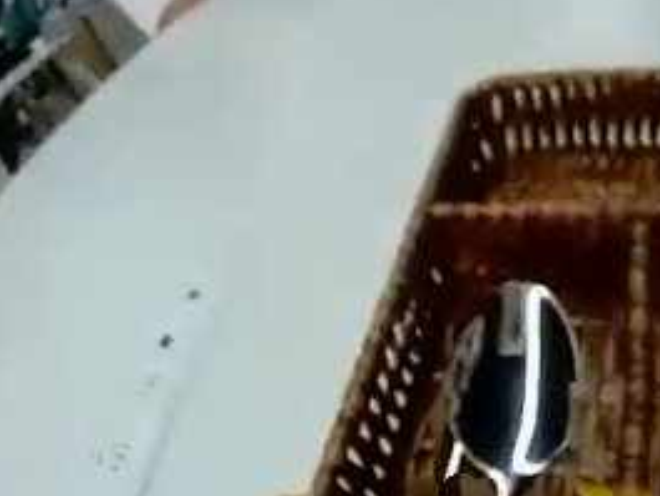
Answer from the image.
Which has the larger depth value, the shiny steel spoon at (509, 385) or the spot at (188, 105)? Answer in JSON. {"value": "spot at (188, 105)"}
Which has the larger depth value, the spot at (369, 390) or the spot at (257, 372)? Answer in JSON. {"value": "spot at (257, 372)"}
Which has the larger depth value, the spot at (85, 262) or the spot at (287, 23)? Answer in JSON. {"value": "spot at (287, 23)"}
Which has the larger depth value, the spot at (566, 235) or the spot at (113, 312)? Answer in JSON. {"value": "spot at (113, 312)"}
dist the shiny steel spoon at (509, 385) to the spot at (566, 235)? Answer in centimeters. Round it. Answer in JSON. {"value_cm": 6}
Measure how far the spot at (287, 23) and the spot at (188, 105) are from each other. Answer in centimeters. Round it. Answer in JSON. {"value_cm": 19}
